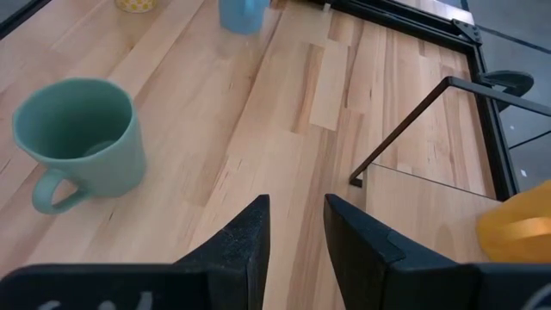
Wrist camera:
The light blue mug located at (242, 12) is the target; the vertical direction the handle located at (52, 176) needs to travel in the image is up.
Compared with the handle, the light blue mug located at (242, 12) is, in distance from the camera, farther.
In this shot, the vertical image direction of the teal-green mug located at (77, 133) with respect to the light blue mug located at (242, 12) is down.
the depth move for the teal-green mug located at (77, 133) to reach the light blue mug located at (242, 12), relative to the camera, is farther
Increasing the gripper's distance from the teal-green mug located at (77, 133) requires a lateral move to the right.
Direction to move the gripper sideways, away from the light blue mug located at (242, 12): right.
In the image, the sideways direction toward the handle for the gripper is left.
